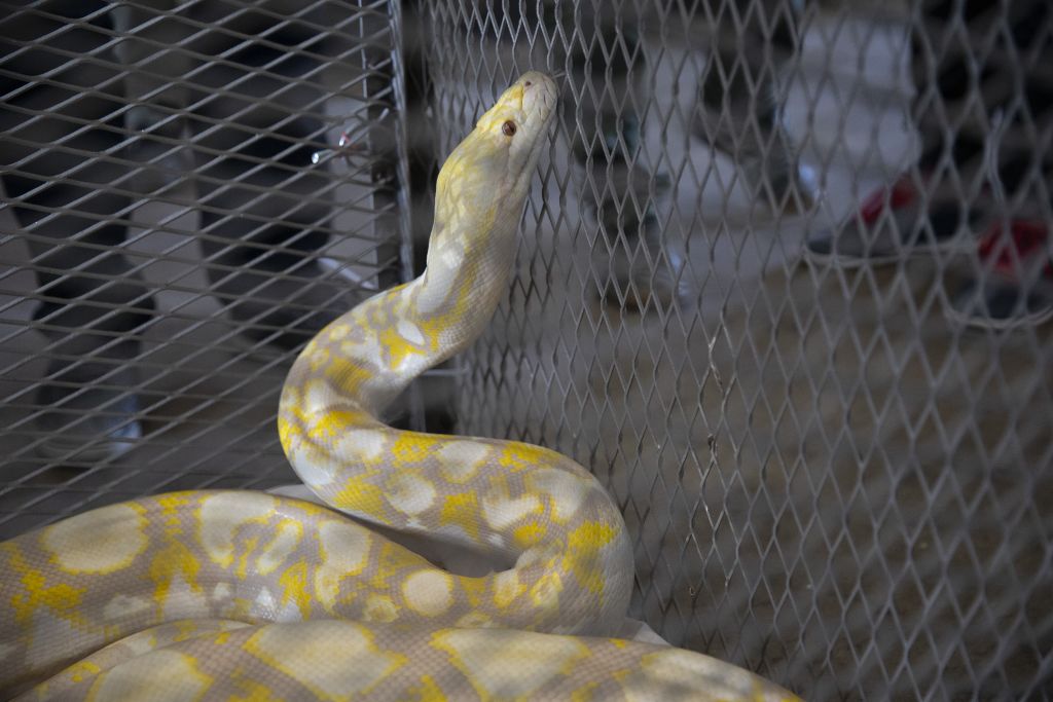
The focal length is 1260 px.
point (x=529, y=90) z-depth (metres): 2.3
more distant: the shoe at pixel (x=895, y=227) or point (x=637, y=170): point (x=637, y=170)
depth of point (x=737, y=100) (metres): 2.0
